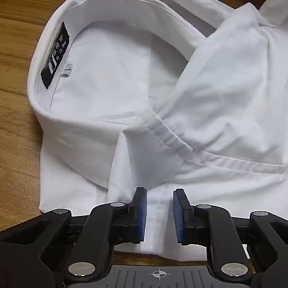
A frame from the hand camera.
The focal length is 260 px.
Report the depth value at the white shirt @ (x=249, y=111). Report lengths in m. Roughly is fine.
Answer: 0.18 m
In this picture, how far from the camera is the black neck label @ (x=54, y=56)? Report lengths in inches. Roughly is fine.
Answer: 7 in
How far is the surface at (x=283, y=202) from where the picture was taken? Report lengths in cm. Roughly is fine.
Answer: 17 cm
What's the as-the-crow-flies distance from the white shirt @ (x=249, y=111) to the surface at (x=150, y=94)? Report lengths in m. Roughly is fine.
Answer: 0.08 m
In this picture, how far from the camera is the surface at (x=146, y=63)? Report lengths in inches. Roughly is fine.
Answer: 8 in
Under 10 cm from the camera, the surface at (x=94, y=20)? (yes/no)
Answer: no
